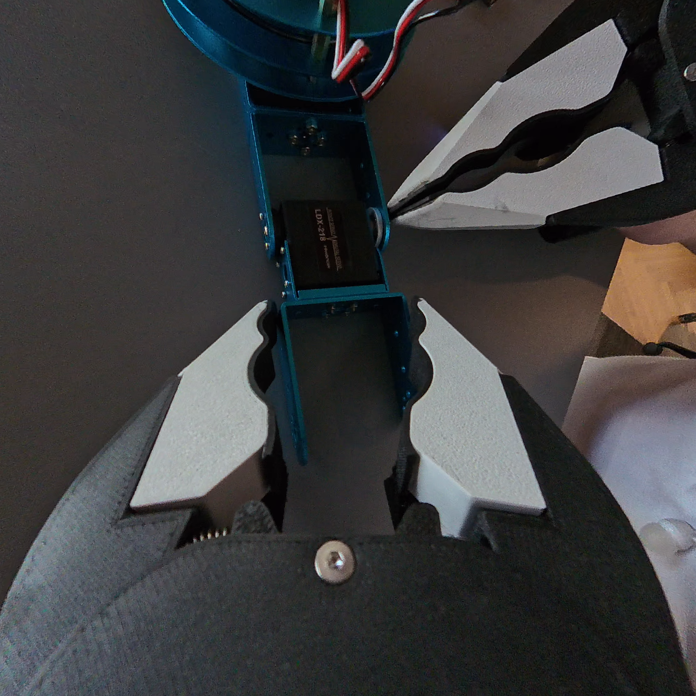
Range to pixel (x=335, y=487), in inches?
Estimated at 5.9 in.
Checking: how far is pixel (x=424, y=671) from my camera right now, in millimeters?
It's about 42 mm away.
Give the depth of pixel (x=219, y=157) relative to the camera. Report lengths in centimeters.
It's about 15.8 cm away.
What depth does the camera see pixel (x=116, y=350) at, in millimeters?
Pixel (x=116, y=350) sits about 133 mm away.
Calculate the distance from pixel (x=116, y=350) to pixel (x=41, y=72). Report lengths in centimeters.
Approximately 13.1 cm.
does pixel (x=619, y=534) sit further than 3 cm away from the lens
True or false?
True.
